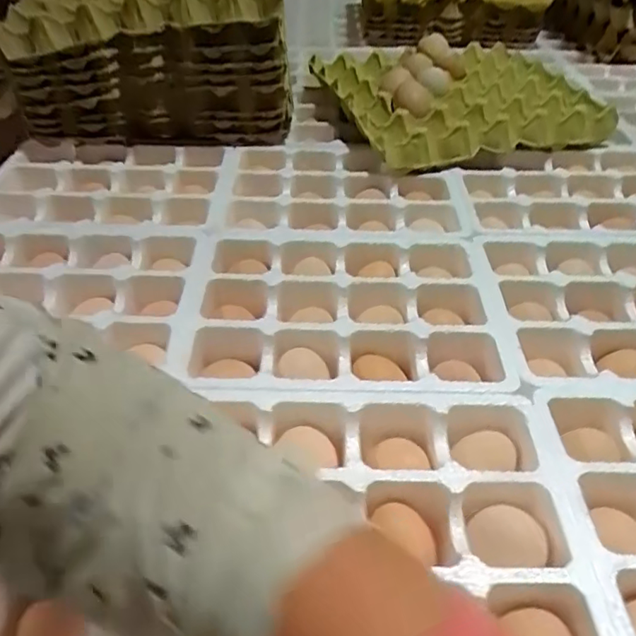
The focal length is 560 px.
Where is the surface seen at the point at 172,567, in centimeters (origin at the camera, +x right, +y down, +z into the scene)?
(-4.7, 8.1, 18.2)

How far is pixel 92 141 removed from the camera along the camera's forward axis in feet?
2.132

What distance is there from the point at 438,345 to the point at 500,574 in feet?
0.577

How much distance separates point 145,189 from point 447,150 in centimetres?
32.7

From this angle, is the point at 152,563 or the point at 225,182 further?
the point at 225,182

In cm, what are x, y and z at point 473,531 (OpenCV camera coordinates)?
(9.4, 12.9, 33.9)

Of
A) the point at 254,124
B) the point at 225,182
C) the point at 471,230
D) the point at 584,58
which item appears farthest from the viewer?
the point at 584,58

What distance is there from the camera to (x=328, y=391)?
380mm

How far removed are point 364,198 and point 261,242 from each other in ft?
0.450

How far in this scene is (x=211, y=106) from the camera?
25.54 inches

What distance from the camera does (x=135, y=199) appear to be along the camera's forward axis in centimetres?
57.2

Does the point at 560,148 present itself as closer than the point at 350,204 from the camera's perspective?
No

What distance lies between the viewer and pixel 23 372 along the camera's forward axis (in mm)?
205

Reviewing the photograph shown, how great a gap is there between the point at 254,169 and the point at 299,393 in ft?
1.051

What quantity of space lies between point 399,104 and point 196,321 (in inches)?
15.13

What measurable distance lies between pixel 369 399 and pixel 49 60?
518 mm

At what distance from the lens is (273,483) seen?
0.197 metres

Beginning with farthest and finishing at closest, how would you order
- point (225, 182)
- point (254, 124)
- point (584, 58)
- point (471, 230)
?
point (584, 58)
point (254, 124)
point (225, 182)
point (471, 230)

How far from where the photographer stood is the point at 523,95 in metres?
0.687

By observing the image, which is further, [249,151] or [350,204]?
[249,151]

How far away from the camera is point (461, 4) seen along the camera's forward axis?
0.907 meters

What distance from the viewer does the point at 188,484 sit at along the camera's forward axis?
7.57 inches

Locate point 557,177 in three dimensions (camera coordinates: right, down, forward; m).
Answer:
(0.263, -0.155, 0.615)
